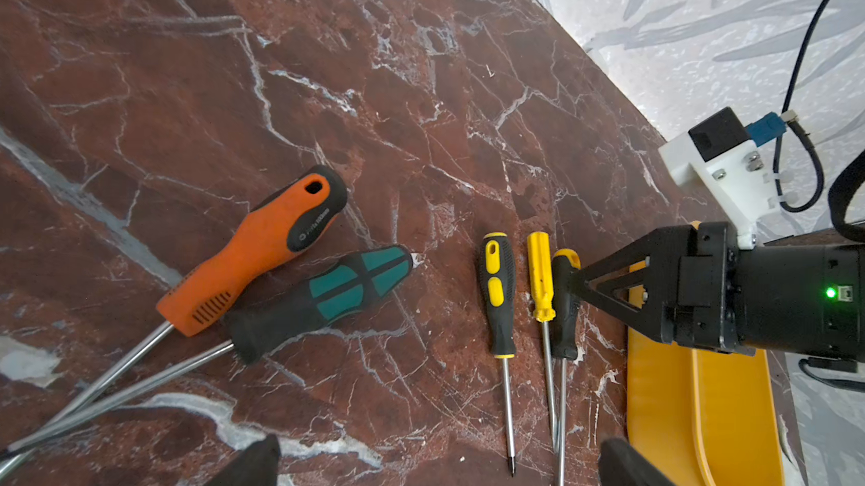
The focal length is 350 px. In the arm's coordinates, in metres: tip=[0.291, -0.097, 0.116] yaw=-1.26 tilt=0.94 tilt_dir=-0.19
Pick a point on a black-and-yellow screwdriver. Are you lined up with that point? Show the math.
Black-and-yellow screwdriver: pixel (497, 269)
Where the gripper would land, going straight down: (323, 424)
Gap right in the picture ≈ 0.107 m
Gap up in the picture ≈ 0.090 m
Picture right, in the arm's axes = (cos(yaw), sin(yaw)) = (cos(-1.26), sin(-1.26)) = (0.306, -0.952)
Picture up, in the arm's axes = (-sin(yaw), cos(yaw)) = (0.952, 0.306)
Move = gap right * picture right + gap up * picture up = 0.107 * (0.306, -0.952) + 0.090 * (0.952, 0.306) = (0.118, -0.074) m
Target = tip + move = (0.291, -0.097) + (0.118, -0.074) = (0.409, -0.171) m
Length of the move = sqrt(0.118^2 + (-0.074)^2) = 0.139 m
Lined up (within 0.02 m)? 0.139 >= 0.02, so no
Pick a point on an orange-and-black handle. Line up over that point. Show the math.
Orange-and-black handle: pixel (289, 220)
Where the gripper would land, going straight down: (323, 424)
Gap right in the picture ≈ -0.033 m
Gap up in the picture ≈ 0.088 m
Picture right, in the arm's axes = (cos(yaw), sin(yaw)) = (cos(-1.26), sin(-1.26)) = (0.306, -0.952)
Picture up, in the arm's axes = (-sin(yaw), cos(yaw)) = (0.952, 0.306)
Move = gap right * picture right + gap up * picture up = -0.033 * (0.306, -0.952) + 0.088 * (0.952, 0.306) = (0.074, 0.058) m
Target = tip + move = (0.291, -0.097) + (0.074, 0.058) = (0.365, -0.039) m
Length of the move = sqrt(0.074^2 + 0.058^2) = 0.094 m
Lined up to begin with (within 0.02 m)? 0.094 >= 0.02, so no
